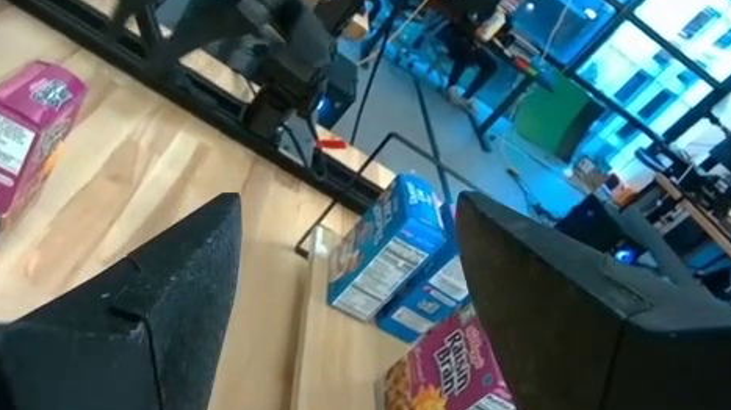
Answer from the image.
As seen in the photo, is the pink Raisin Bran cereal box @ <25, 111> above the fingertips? Yes.
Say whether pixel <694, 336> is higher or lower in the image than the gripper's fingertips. Lower.
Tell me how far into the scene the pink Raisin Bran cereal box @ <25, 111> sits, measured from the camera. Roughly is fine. 13 inches.
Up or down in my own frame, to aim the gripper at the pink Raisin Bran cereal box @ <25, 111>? Down.
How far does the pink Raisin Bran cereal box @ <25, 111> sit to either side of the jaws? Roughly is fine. Left by 8 inches.
